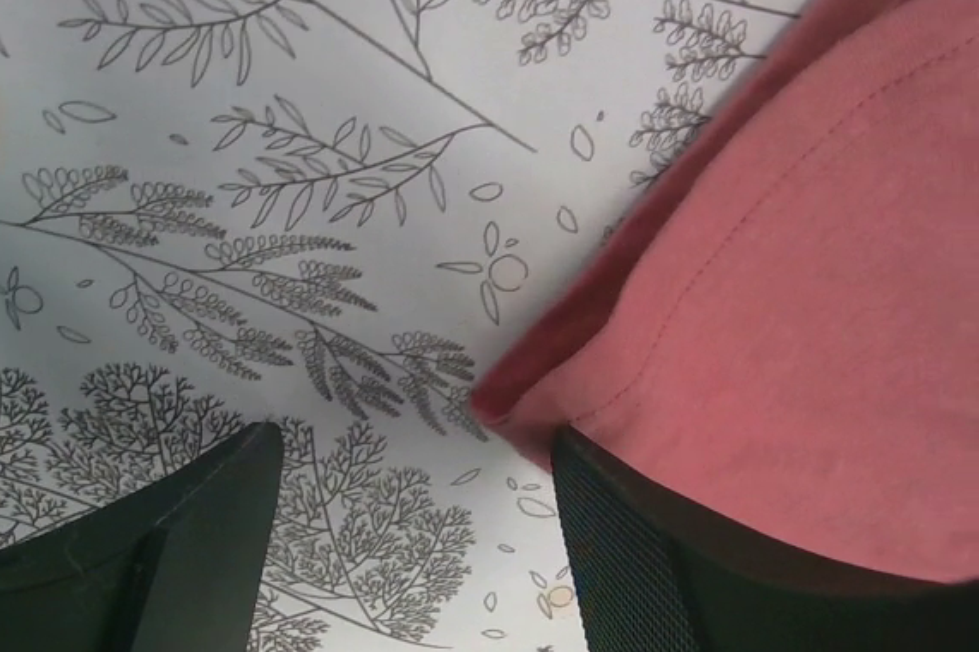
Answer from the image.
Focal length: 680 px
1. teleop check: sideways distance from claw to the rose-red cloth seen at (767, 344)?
8 cm to the right
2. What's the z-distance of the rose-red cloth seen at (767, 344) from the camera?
about 15 cm
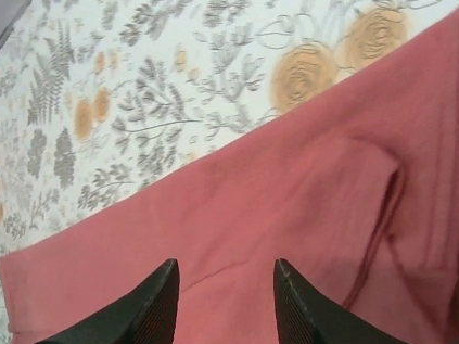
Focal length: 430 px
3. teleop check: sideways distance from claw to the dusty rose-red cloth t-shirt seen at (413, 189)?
7 cm to the right
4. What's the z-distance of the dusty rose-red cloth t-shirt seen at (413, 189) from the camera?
about 16 cm
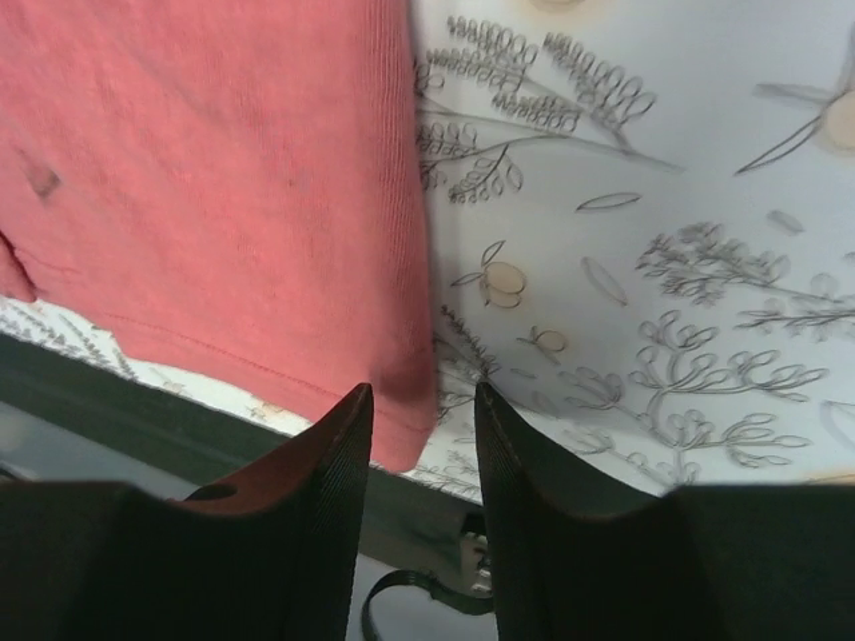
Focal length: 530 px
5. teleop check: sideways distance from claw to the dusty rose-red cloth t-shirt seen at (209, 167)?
5 cm to the left
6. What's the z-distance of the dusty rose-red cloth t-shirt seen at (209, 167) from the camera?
about 13 cm
